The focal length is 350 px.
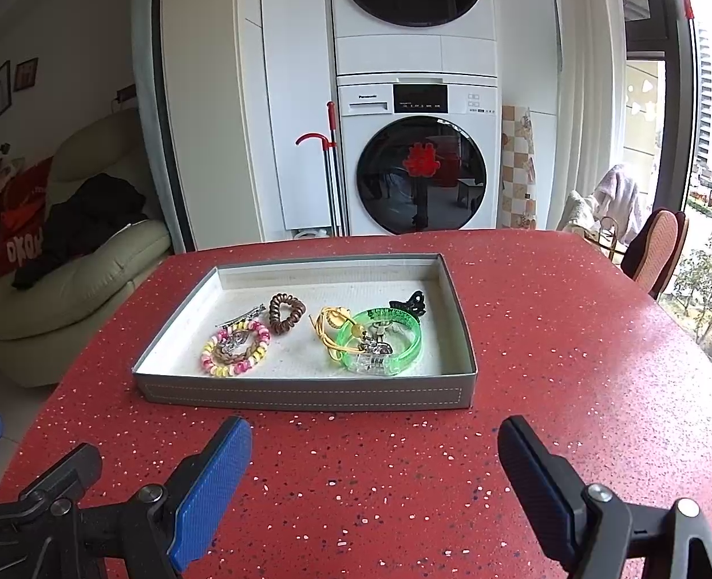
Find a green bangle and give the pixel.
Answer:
(384, 339)

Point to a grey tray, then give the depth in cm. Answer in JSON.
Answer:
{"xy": [303, 393], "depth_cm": 24.7}

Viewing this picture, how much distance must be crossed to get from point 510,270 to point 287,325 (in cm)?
29.7

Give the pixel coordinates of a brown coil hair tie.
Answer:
[288,311]

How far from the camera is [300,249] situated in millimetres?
554

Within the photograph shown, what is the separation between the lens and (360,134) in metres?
1.20

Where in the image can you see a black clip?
(410, 301)

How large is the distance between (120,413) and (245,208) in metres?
0.90

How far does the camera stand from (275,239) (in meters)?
1.30

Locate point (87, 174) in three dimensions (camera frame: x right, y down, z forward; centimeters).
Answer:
(-123.4, -56.7, 120.8)

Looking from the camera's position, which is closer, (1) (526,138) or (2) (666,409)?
(2) (666,409)

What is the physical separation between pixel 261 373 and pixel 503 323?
0.24m

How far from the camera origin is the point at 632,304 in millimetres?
340

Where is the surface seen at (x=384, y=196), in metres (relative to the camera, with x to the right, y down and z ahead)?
(0.107, -0.356, 1.315)

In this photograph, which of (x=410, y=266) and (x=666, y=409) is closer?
(x=666, y=409)

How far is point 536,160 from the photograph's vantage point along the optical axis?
1.30m

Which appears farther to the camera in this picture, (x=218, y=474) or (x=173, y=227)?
(x=173, y=227)

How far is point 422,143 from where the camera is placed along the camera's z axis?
47.42 inches

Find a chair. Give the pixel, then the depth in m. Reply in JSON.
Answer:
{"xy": [661, 247], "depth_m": 0.603}

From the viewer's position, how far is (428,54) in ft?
3.38

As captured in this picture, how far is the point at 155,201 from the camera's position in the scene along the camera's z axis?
50.06 inches

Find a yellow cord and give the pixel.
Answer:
(328, 331)

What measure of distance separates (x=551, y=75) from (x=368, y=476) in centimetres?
164.7
